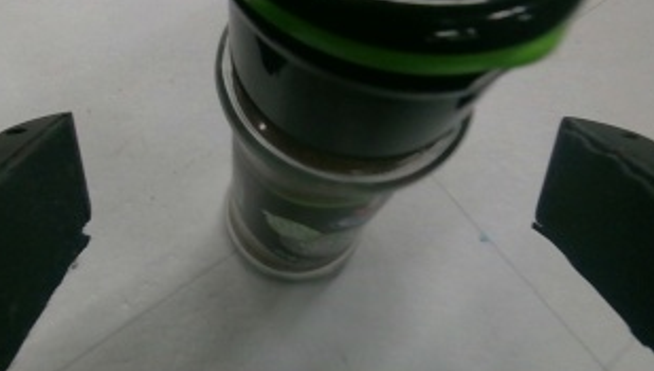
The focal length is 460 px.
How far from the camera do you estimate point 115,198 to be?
13.6 centimetres

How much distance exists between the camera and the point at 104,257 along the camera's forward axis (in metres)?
0.129

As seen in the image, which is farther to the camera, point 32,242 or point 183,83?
point 183,83

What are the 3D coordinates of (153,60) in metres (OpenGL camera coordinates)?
(-0.062, 0.045, -0.158)

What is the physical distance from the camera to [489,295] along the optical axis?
14.6 centimetres

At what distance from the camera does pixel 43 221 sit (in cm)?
6.9

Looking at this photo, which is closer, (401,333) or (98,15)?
(401,333)

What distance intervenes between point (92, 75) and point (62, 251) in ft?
0.322

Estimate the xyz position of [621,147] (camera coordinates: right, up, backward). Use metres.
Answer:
(0.046, 0.006, -0.076)

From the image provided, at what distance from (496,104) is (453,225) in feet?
0.175

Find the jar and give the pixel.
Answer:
(367, 79)

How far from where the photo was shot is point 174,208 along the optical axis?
0.454 ft

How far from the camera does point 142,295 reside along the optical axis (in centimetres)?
12.7

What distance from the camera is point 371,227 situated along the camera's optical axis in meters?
0.148

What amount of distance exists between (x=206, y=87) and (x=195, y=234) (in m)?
0.053

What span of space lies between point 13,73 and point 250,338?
0.119 m

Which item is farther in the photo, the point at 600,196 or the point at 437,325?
the point at 437,325

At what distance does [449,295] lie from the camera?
14.4cm
